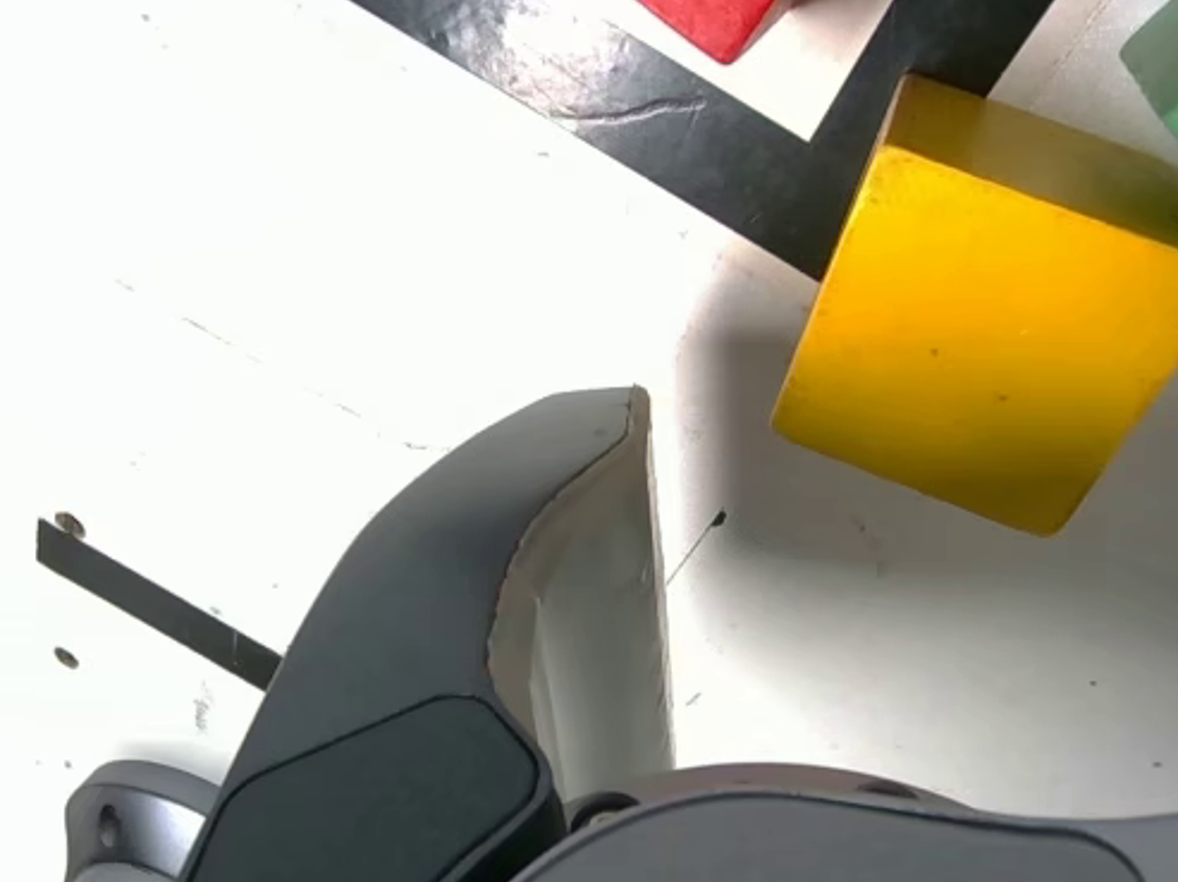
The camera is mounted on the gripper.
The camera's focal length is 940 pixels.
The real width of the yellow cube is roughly 4.0 centimetres.
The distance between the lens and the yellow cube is 10.8 centimetres.
